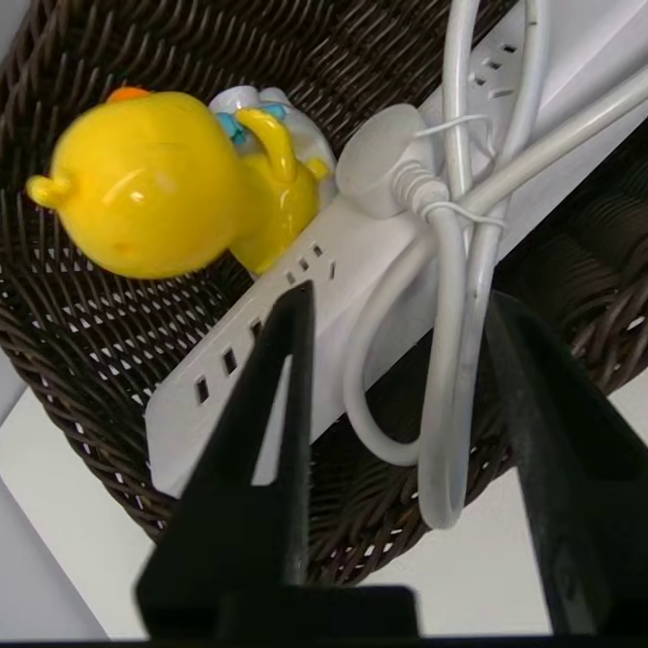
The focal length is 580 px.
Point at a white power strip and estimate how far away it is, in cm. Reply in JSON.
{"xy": [359, 252], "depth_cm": 16.7}
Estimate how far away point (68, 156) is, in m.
0.15
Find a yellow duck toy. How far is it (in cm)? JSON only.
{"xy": [160, 184], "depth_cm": 15.7}
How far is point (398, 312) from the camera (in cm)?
16.7
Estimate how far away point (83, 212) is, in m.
0.16
